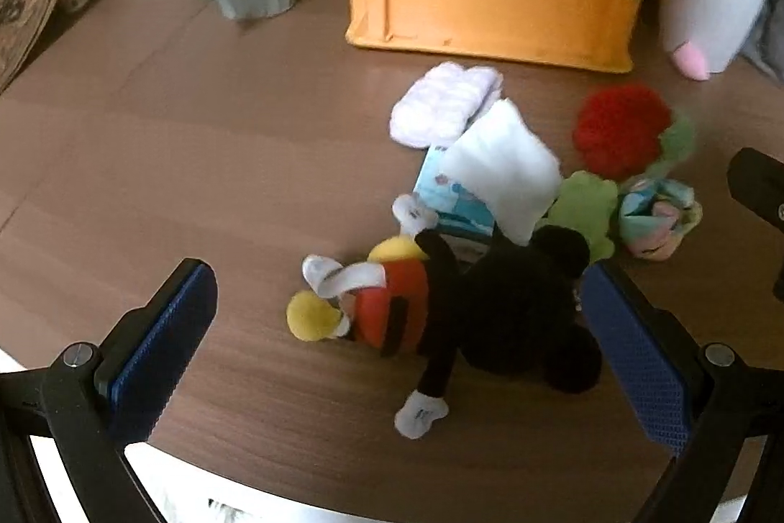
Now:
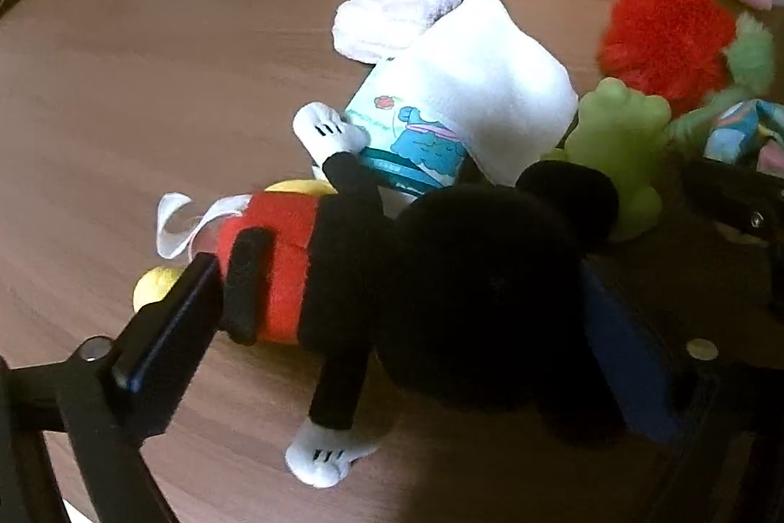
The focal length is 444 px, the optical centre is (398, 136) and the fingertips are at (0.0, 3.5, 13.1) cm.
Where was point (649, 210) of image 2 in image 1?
[607, 251]
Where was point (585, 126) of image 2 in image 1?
[565, 201]
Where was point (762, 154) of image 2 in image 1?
[657, 208]
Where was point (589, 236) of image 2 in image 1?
[572, 273]
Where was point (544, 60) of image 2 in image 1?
[540, 151]
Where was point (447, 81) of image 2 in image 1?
[481, 166]
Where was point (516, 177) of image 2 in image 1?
[528, 236]
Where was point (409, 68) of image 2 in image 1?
[456, 157]
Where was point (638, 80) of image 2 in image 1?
[600, 156]
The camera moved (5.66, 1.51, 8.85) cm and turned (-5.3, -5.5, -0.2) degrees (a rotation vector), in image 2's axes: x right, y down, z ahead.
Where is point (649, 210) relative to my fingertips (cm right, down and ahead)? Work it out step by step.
Same point in image 1: (607, 251)
Lens distortion: too large to triangulate
Depth ≈ 14.5 cm
Right of the camera ≈ 9.4 cm
Down from the camera ≈ 2.8 cm
From the fingertips = (right, down, depth) - fingertips = (9.4, 2.8, 14.5) - (0.0, 3.5, 13.1) = (9.4, -0.7, 1.4) cm
Would the fingertips close on that exact spot? no
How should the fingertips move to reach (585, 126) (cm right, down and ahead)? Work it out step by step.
Same point in image 1: (565, 201)
Lens distortion: too large to triangulate
Depth ≈ 15.8 cm
Right of the camera ≈ 7.1 cm
Down from the camera ≈ -0.4 cm
From the fingertips = (right, down, depth) - fingertips = (7.1, -0.4, 15.8) - (0.0, 3.5, 13.1) = (7.1, -3.9, 2.7) cm
Would the fingertips close on that exact spot? no
